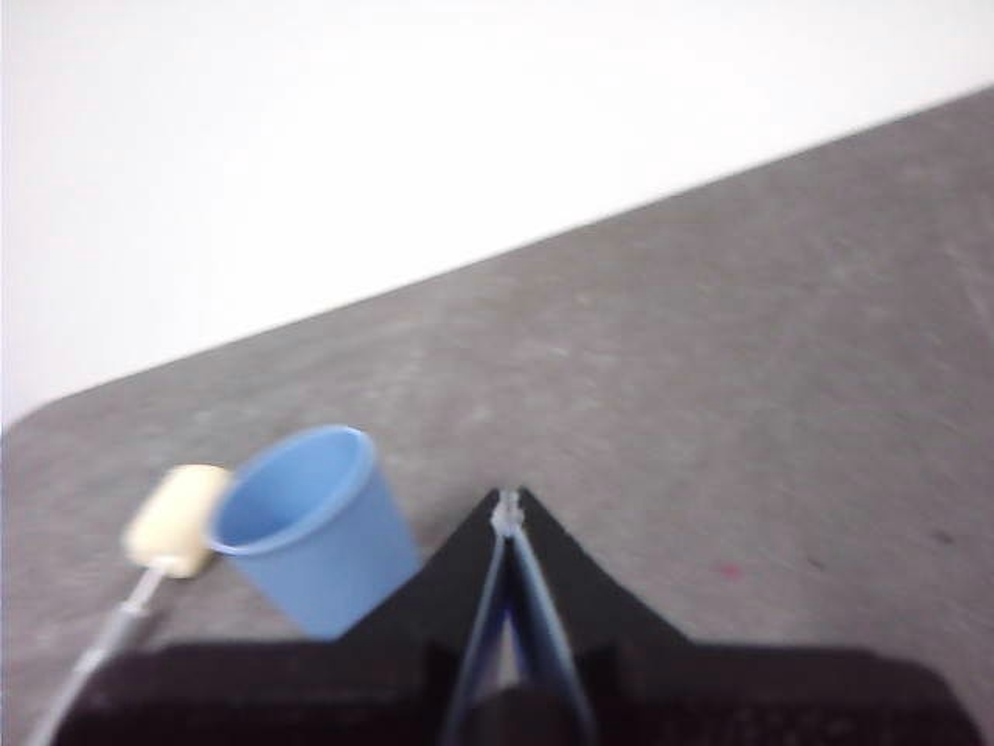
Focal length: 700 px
The forward distance from the fingertips along the tool axis to the grey-blue handle at <126, 622> is 253 mm.
Before approaching the blue cup at <339, 558>, the arm must first move 73 mm left and 113 mm down.
Lining the jaws up with the grey-blue handle at <126, 622> requires a translation of 248 mm left and 246 mm down.
Along where the gripper points, the separation between its tips and the blue cup at <339, 558> is 138 mm.
